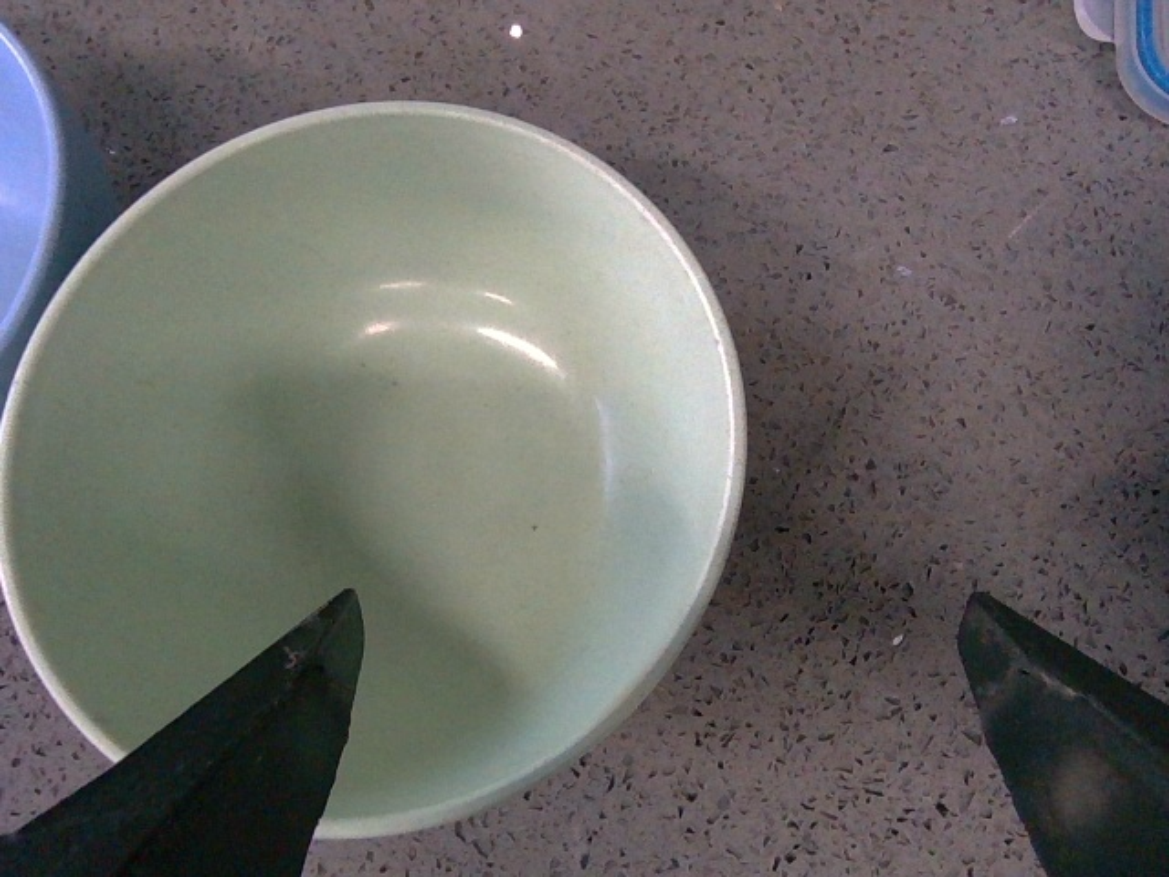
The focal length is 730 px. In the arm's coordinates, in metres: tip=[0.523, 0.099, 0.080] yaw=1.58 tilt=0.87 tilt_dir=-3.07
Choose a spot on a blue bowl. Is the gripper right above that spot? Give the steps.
Blue bowl: pixel (59, 201)
Where the gripper would land: (641, 624)
Offset right in the picture ~ -0.113 m
Offset up in the picture ~ 0.079 m
Picture right, in the arm's axes = (cos(yaw), sin(yaw)) = (cos(1.58), sin(1.58)) = (-0.009, 1.000)
Picture up, in the arm's axes = (-sin(yaw), cos(yaw)) = (-1.000, -0.009)
Move = offset right * picture right + offset up * picture up = -0.113 * (-0.009, 1.000) + 0.079 * (-1.000, -0.009) = (-0.078, -0.114) m
Target = tip + move = (0.523, 0.099) + (-0.078, -0.114) = (0.445, -0.015) m
Length of the move = sqrt((-0.078)**2 + (-0.114)**2) = 0.138 m
Lined up (within 0.02 m)? 0.138 >= 0.02, so no
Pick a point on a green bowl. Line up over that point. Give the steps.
Green bowl: pixel (395, 355)
Where the gripper would land: (641, 624)
Offset right in the picture ~ -0.060 m
Offset up in the picture ~ 0.070 m
Picture right, in the arm's axes = (cos(yaw), sin(yaw)) = (cos(1.58), sin(1.58)) = (-0.009, 1.000)
Picture up, in the arm's axes = (-sin(yaw), cos(yaw)) = (-1.000, -0.009)
Move = offset right * picture right + offset up * picture up = -0.060 * (-0.009, 1.000) + 0.070 * (-1.000, -0.009) = (-0.069, -0.061) m
Target = tip + move = (0.523, 0.099) + (-0.069, -0.061) = (0.454, 0.038) m
Length of the move = sqrt((-0.069)**2 + (-0.061)**2) = 0.092 m
Already lined up (within 0.02 m)? 0.092 >= 0.02, so no
